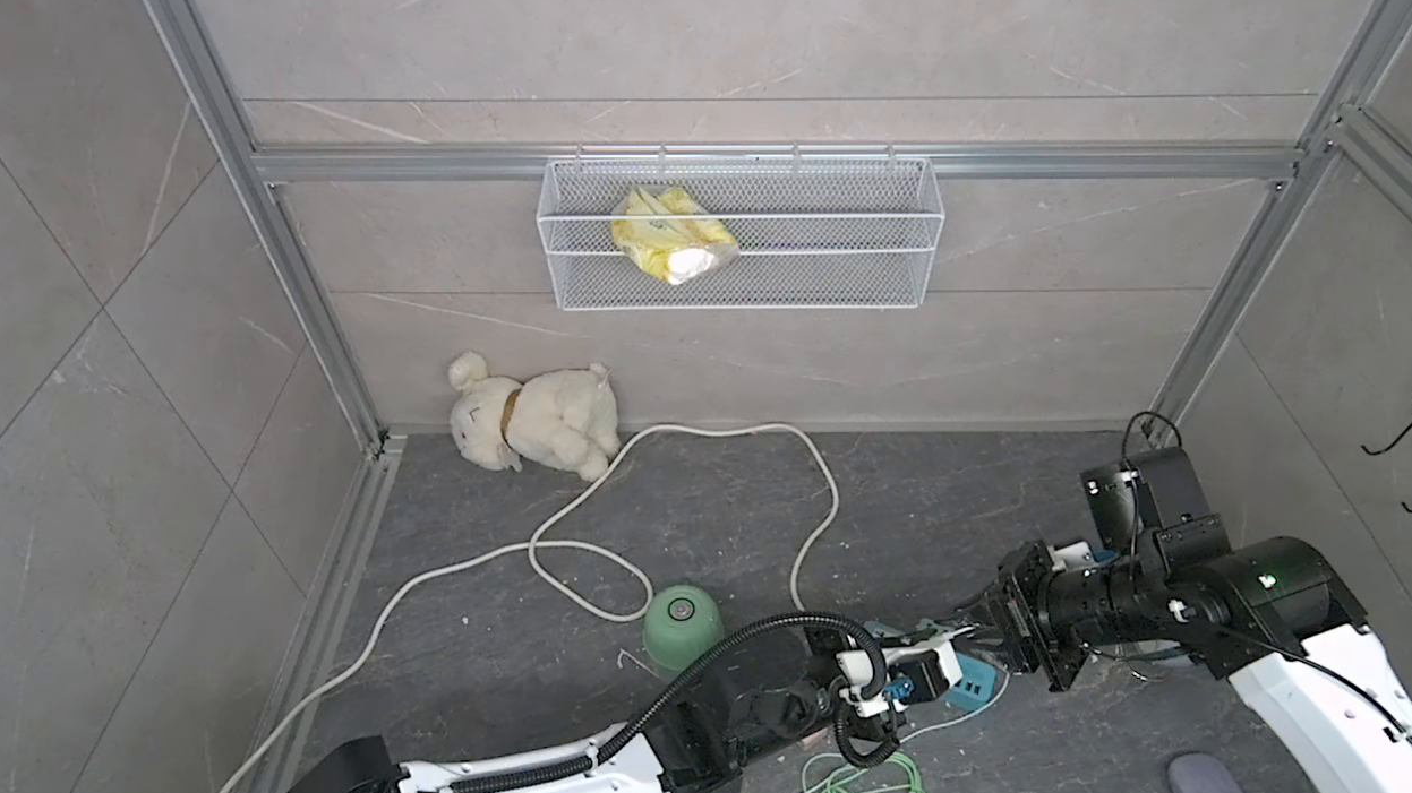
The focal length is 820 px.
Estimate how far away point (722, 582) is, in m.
1.062
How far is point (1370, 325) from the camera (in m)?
0.871
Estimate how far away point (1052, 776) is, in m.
0.900
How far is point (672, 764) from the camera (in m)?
0.578
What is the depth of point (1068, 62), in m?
0.867
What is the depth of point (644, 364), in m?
1.185
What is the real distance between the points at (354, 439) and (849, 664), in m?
0.918
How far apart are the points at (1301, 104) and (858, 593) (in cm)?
73.8
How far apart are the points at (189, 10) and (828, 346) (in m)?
0.809
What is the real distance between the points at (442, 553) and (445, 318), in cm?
31.7
